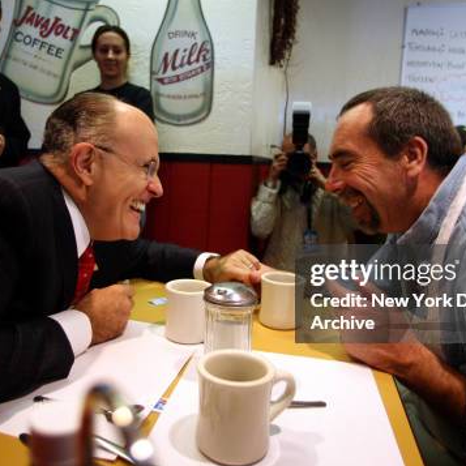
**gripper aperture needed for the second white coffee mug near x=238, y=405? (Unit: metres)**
0.083

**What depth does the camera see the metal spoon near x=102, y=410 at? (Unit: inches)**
21.4

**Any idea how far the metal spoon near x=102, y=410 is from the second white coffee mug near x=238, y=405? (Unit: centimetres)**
14.2

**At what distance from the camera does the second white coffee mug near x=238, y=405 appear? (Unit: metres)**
0.516

